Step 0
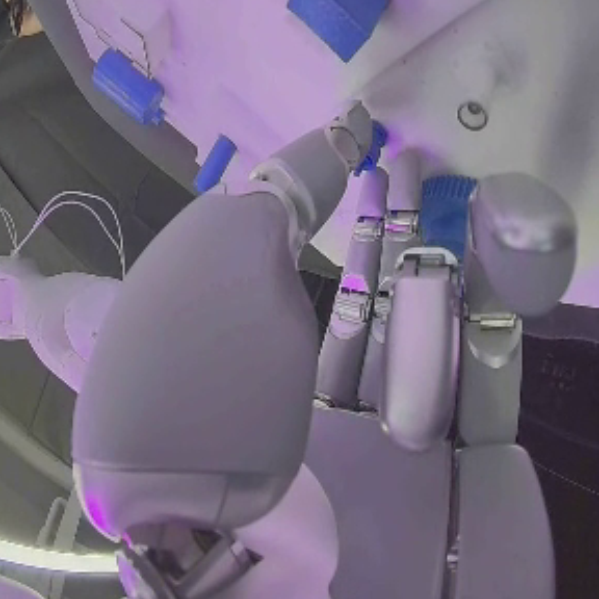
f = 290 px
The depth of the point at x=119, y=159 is 108.0 centimetres.
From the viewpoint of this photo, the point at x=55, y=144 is 92.8 centimetres away.
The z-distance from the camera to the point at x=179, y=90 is 18.6 centimetres.
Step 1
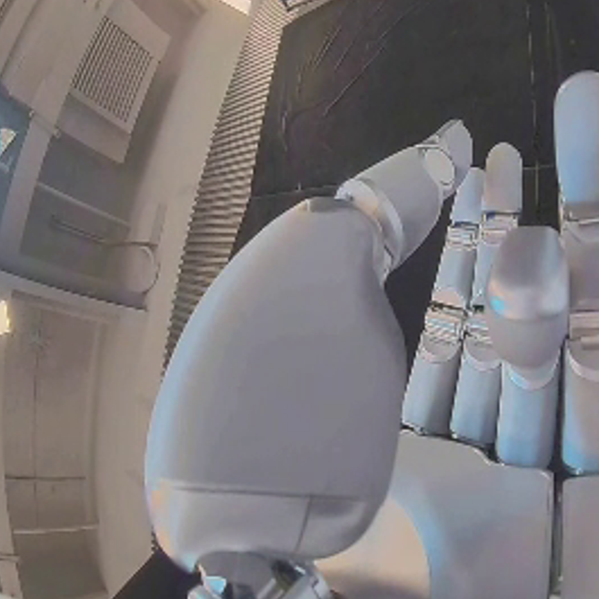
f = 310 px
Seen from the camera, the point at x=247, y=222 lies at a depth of 117.4 centimetres.
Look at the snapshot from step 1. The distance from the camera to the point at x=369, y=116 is 84.4 centimetres.
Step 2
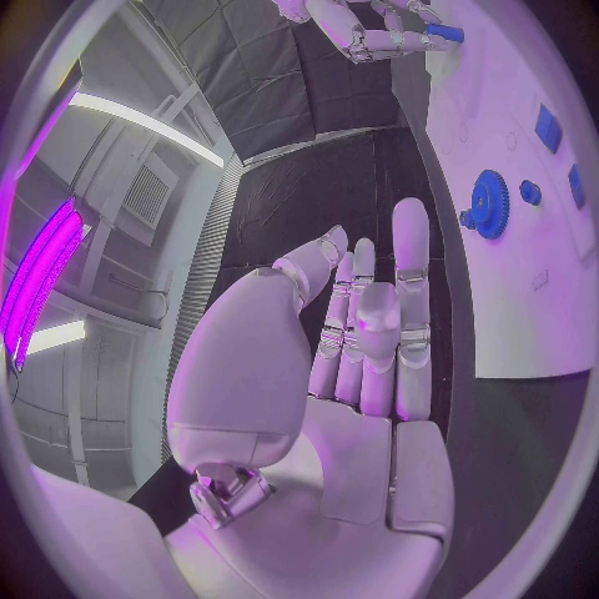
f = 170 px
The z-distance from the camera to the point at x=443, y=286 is 60.7 centimetres.
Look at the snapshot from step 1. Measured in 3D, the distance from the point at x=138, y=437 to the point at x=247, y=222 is 132.7 centimetres.
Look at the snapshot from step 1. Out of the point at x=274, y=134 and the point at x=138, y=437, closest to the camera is the point at x=274, y=134.
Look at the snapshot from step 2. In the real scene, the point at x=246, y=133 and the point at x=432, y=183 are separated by 127.5 centimetres, point to point.
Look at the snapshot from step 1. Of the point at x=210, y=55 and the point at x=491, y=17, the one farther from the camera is the point at x=210, y=55.
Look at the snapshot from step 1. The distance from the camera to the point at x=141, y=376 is 179.4 centimetres.
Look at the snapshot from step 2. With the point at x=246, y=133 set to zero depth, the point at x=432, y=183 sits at -72.0 centimetres.
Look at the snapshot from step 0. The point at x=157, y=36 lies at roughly 11.7 centimetres from the camera.
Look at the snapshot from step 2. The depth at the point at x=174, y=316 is 134.1 centimetres.
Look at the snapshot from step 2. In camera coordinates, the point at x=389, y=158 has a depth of 80.8 centimetres.
